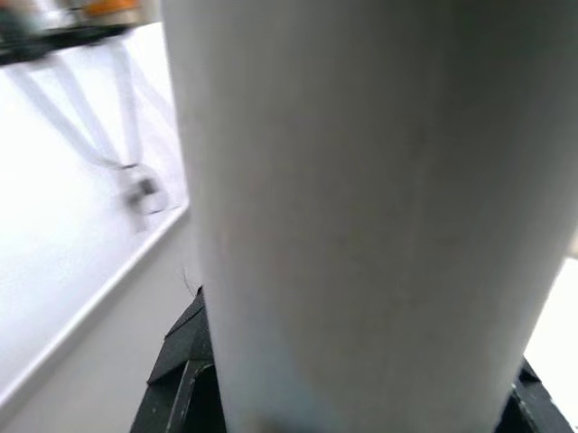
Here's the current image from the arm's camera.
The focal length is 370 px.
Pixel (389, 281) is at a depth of 0.050 m.
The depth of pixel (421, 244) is 0.048 m.
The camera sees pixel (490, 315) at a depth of 0.051 m.
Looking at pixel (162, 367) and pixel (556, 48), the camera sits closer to pixel (556, 48).
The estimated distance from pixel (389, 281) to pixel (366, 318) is 0.007 m.
